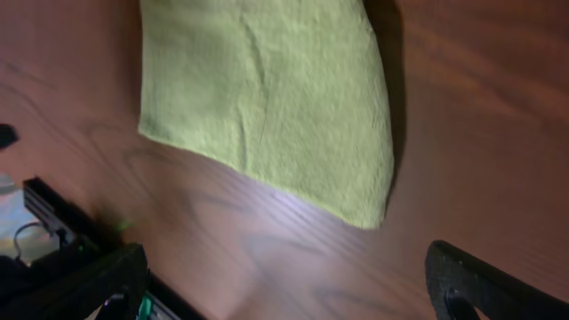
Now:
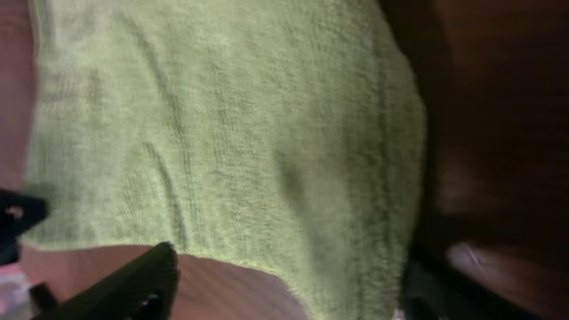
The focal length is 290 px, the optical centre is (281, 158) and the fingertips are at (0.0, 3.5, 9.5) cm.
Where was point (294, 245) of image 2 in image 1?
[319, 187]
